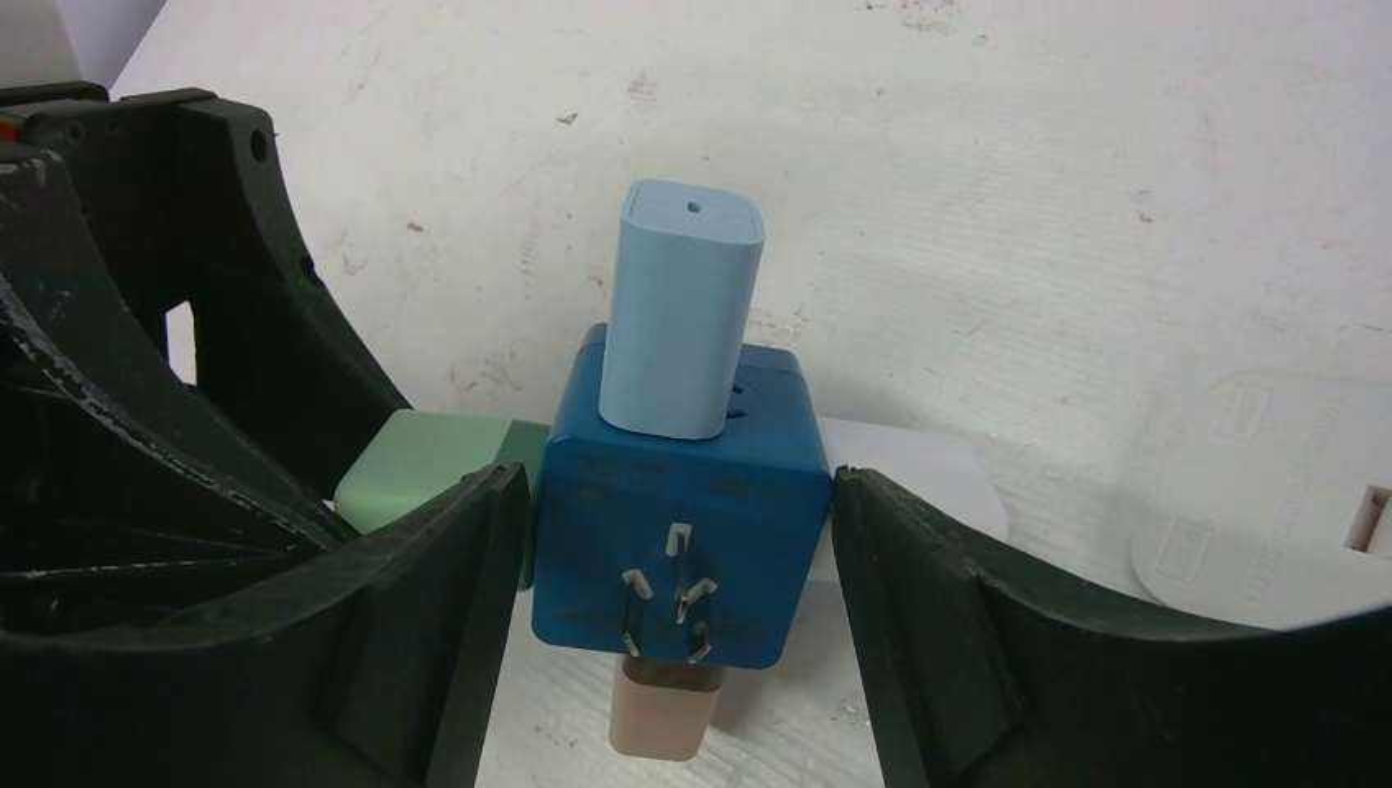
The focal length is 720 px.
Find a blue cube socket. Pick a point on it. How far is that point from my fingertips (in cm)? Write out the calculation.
Where the fingertips would meet: at (676, 480), depth: about 14.9 cm
Blue cube socket: at (678, 529), depth: about 14.4 cm
Forward = object depth - fingertip depth = 14.4 - 14.9 = -0.5 cm
Right of the fingertips: about 0.1 cm
Down from the fingertips: about 0.9 cm
Straight-line distance = sqrt(forward^2 + right^2 + down^2) = sqrt((-0.5)^2 + 0.1^2 + 0.9^2) = 1.0 cm
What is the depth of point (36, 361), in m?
0.11
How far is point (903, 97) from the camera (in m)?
0.26
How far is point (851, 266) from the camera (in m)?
0.25
